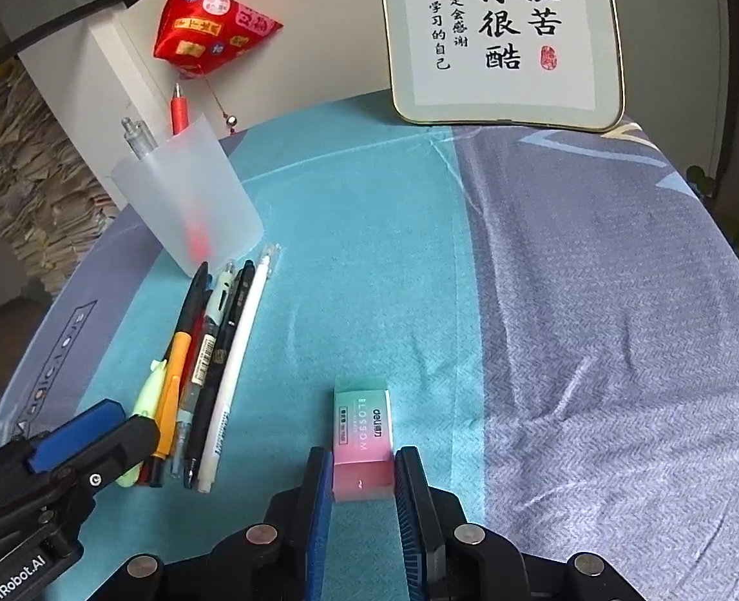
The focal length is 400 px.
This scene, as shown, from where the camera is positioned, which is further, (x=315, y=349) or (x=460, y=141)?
(x=460, y=141)

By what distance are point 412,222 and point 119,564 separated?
23.9 centimetres

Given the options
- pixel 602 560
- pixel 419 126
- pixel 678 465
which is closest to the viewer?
pixel 602 560

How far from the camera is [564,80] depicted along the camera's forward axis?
24.4 centimetres

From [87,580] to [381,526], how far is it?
0.16 metres

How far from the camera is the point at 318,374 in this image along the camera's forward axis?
0.17 meters

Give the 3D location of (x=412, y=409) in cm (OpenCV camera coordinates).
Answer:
(1.6, 4.1, 14.5)

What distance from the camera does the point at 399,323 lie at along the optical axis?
17.8 centimetres

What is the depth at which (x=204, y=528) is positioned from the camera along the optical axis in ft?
0.43

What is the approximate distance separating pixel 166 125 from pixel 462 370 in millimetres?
810

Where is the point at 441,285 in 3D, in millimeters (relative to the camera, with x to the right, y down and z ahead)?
(34, -7, 186)

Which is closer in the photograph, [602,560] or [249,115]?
[602,560]

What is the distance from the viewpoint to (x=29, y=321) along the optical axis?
168.9 centimetres

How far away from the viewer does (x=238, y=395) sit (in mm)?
175

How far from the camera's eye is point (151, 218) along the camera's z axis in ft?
0.72

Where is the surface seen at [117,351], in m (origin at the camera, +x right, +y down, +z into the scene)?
(-0.176, 0.030, 0.236)

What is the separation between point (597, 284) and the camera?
16.1cm

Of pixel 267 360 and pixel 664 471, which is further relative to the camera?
pixel 267 360

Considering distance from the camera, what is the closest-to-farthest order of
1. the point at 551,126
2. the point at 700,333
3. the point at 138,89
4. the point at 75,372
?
the point at 700,333, the point at 75,372, the point at 551,126, the point at 138,89

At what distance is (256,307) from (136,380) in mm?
90

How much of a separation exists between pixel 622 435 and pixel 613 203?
0.467ft

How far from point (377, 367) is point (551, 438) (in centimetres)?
7.6

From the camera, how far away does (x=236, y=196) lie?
0.24m
